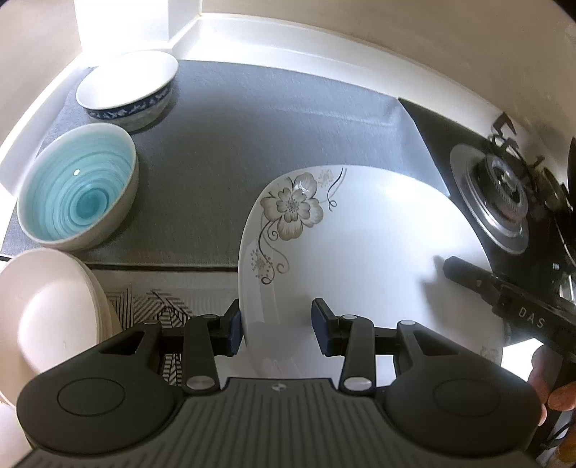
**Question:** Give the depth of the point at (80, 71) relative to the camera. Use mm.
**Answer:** 240 millimetres

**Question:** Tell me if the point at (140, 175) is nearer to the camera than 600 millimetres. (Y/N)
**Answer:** Y

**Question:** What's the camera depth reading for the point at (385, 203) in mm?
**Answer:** 197 millimetres

